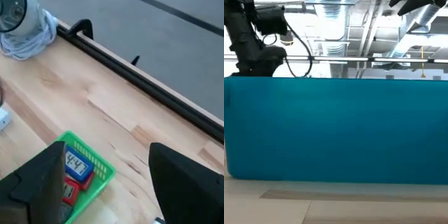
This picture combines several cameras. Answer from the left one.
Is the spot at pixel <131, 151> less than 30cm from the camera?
no

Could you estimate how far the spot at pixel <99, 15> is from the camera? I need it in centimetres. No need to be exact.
221cm

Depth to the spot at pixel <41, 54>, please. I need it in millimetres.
627mm

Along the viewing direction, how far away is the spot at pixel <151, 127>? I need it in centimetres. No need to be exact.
50cm

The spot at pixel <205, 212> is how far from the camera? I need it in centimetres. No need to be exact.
7cm

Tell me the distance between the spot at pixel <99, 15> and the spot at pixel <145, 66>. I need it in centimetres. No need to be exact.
73cm

